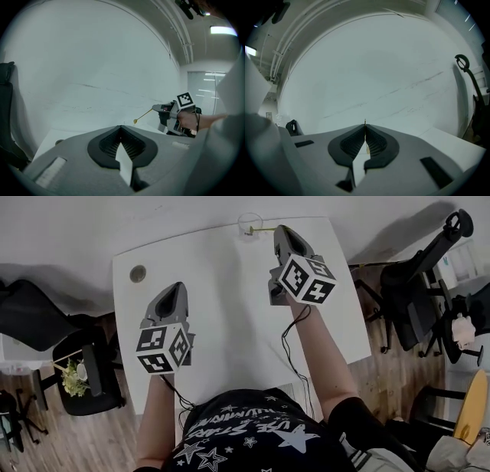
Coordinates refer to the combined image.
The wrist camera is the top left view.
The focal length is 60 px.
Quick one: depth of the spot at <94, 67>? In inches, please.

12.6

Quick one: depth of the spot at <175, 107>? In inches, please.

7.0

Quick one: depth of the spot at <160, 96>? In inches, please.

29.7

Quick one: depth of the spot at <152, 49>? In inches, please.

22.8

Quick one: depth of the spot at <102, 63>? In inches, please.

13.3

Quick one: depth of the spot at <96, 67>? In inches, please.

12.9

